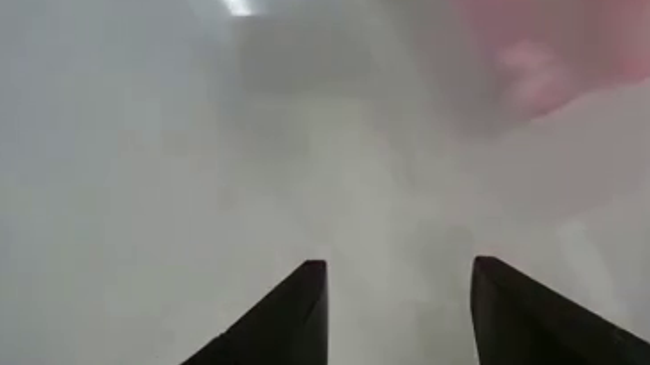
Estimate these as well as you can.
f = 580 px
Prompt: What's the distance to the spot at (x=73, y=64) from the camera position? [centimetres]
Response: 22.5 cm

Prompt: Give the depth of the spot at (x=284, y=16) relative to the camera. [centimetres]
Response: 21.6 cm

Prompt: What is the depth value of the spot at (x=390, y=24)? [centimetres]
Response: 21.5 cm

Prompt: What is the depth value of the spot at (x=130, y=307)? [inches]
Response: 10.2 in

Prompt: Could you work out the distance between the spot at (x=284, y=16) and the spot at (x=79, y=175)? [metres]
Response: 0.104 m

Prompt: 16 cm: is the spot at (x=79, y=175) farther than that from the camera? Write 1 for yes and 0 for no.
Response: 1

